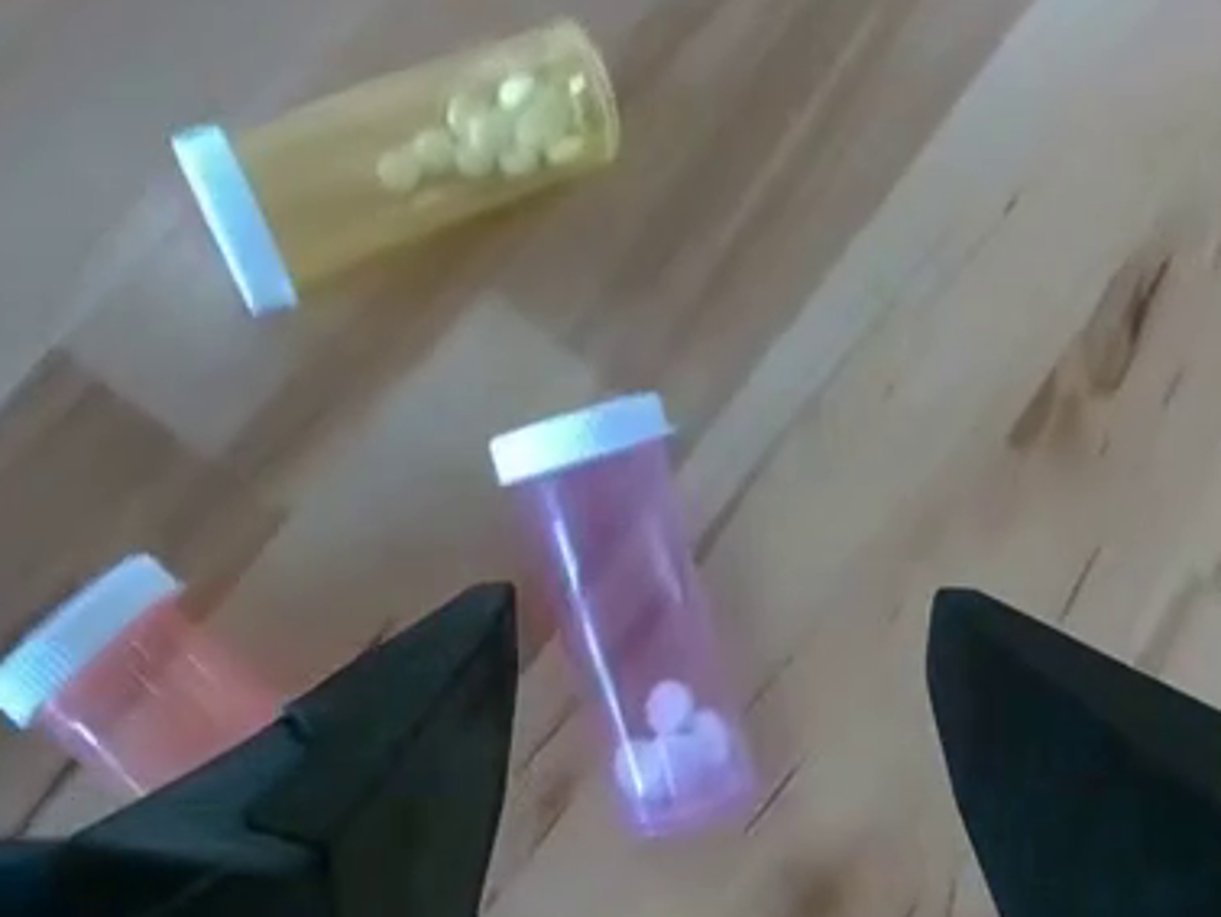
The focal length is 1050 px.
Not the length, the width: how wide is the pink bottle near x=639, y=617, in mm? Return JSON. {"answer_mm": 23}
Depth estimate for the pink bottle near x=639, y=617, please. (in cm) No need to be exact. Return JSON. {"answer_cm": 17}
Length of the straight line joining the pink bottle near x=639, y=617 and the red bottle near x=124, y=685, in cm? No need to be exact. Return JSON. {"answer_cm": 8}
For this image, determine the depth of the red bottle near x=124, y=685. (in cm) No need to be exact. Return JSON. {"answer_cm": 15}
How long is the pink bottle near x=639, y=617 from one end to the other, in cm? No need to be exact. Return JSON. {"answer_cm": 7}
